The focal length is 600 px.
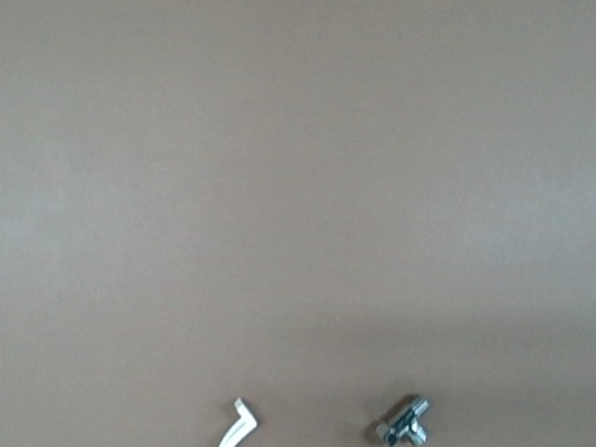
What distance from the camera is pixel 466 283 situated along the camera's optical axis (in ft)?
2.030

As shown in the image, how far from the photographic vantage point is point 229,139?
23.51 inches

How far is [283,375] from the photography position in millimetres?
587

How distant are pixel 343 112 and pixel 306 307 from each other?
0.652ft

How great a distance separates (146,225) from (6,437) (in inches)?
9.83

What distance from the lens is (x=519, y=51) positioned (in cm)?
64.4

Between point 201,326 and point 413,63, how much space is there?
340mm

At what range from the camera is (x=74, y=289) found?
565 millimetres

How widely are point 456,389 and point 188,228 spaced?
1.048 ft

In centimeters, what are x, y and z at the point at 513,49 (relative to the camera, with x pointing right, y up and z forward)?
(21.9, 17.6, 64.4)

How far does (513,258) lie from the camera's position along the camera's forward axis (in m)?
0.628

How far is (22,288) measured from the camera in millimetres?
559

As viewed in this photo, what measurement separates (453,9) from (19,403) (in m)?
0.587

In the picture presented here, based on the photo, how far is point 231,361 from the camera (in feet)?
1.905

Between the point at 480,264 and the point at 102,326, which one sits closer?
the point at 102,326

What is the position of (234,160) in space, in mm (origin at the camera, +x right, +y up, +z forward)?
(-64, 61, 596)

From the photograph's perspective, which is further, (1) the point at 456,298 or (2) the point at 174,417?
(1) the point at 456,298

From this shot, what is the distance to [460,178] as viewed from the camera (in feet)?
2.053

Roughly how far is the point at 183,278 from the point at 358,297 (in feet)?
0.579

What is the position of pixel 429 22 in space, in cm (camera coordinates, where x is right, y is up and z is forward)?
(13.1, 20.2, 63.4)

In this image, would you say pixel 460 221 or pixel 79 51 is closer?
pixel 79 51
